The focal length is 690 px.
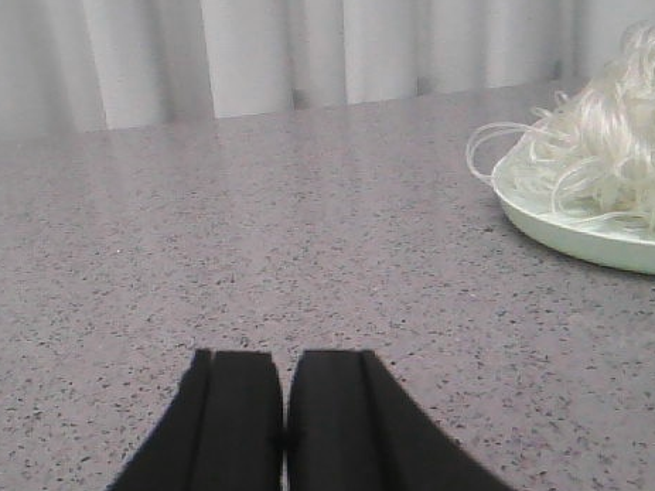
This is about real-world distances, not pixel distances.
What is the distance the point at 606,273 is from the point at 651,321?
4.4 centimetres

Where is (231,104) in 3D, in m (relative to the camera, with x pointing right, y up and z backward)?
(-0.097, 0.142, -0.690)

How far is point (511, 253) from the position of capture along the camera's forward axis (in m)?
0.350

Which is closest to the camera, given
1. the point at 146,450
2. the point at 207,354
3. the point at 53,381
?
the point at 146,450

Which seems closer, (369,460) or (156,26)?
(369,460)

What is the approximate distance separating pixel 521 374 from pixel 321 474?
18.9 cm

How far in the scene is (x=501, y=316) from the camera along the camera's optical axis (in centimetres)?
29.7

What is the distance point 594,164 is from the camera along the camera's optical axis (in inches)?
13.82

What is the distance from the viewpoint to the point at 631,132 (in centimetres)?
34.0

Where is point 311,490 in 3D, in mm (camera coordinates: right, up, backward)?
(-2, -29, -83)

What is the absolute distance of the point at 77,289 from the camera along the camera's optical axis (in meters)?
0.360

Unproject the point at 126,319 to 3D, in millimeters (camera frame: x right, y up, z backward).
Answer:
(-95, -35, -326)

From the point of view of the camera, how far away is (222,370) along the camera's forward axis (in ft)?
0.349

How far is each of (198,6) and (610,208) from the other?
456mm

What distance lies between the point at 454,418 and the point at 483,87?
0.527 m

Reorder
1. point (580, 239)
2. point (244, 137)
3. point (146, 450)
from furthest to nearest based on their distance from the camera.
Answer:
point (244, 137)
point (580, 239)
point (146, 450)

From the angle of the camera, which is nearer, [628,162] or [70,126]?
[628,162]

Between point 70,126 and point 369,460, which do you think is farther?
point 70,126

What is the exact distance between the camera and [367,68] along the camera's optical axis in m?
0.683

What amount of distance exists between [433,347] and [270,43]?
18.96 inches

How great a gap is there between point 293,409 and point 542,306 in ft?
0.728

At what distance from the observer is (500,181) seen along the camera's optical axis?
1.313 feet

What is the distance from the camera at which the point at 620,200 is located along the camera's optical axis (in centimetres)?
34.6
